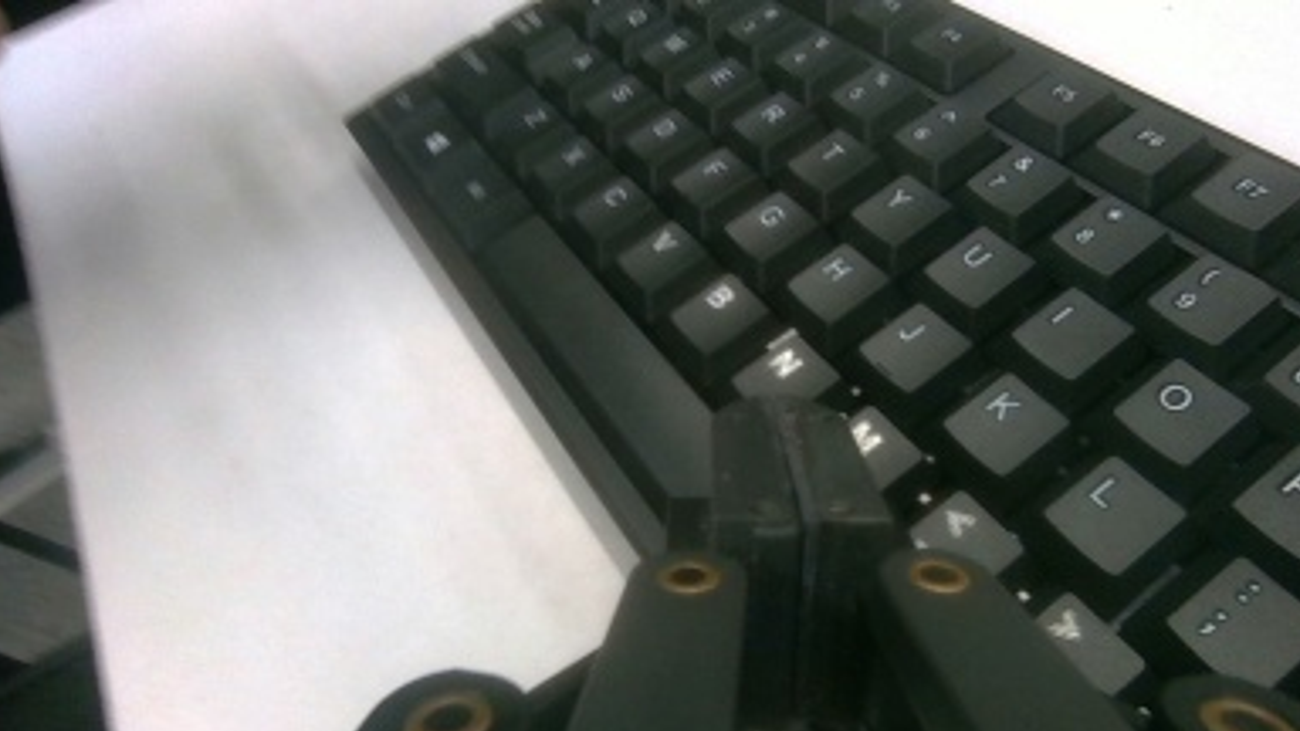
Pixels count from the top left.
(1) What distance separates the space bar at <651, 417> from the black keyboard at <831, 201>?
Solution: roughly 5.5 centimeters
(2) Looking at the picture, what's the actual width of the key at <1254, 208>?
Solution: roughly 1.8 centimeters
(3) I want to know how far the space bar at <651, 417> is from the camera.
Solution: roughly 12.5 centimeters
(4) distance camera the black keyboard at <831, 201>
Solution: roughly 14.0 centimeters
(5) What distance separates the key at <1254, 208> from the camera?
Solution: roughly 11.8 centimeters
